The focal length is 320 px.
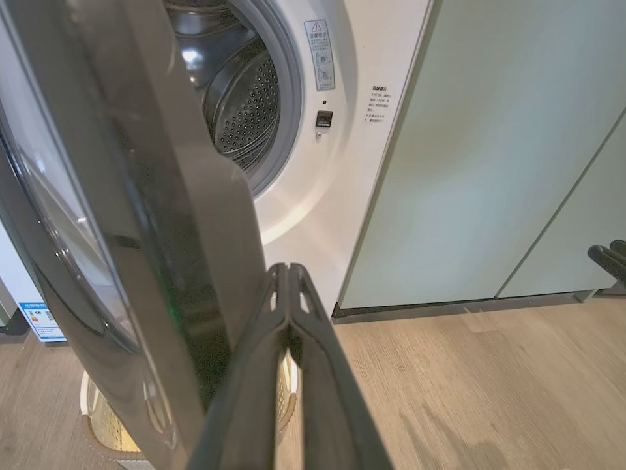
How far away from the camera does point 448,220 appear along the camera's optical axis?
59.7cm

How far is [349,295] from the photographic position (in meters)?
0.673

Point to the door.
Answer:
[89,196]

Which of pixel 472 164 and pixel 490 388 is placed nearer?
pixel 472 164

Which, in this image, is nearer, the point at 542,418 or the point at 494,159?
the point at 494,159

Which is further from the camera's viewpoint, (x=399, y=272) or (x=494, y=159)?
(x=399, y=272)

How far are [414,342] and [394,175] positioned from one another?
0.455 m

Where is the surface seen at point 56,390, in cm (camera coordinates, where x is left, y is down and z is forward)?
(47.1, 28.6, 54.7)

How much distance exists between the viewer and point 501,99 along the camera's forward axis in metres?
0.462

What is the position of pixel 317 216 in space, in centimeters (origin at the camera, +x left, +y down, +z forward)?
(-0.7, -2.9, 51.9)

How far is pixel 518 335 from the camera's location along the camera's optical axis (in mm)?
853

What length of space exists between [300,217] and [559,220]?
554 millimetres

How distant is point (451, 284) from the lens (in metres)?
0.738

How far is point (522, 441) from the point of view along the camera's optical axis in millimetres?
626

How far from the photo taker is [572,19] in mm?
413

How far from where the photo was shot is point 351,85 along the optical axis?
40.1cm

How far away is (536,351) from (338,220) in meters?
0.663

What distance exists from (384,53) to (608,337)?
102.6cm
